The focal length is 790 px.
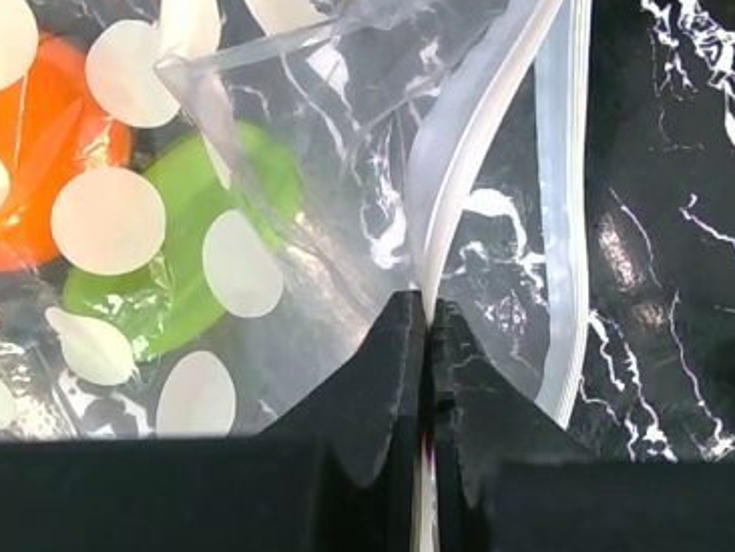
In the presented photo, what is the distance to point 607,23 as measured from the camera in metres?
0.329

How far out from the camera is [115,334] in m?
0.273

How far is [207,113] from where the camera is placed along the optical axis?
26.9cm

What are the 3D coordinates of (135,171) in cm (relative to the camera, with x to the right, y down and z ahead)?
(-7.6, -3.5, 26.4)

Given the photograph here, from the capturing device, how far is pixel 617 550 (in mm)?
32

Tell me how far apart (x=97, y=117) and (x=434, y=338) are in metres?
0.185

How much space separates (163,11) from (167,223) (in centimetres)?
7.1

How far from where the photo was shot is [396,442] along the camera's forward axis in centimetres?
8.0

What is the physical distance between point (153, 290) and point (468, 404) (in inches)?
7.82

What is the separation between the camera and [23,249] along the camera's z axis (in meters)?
0.264

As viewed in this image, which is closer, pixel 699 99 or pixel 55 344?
pixel 55 344

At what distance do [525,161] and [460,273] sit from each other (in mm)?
53

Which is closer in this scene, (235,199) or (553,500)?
(553,500)

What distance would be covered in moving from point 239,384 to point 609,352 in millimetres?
172

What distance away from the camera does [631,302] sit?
0.352m

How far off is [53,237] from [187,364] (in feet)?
0.198

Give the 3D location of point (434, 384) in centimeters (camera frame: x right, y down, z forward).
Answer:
(0.9, 1.3, 9.9)

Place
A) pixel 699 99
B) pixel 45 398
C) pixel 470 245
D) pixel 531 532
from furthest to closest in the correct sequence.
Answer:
pixel 699 99 > pixel 470 245 > pixel 45 398 > pixel 531 532

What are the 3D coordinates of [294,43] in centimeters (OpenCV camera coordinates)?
(-2.5, -8.2, 27.2)

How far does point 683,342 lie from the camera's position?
36.2 centimetres

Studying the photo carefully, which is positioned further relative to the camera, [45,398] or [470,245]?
[470,245]

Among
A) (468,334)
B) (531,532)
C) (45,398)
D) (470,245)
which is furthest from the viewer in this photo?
(470,245)

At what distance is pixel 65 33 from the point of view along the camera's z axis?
260 mm
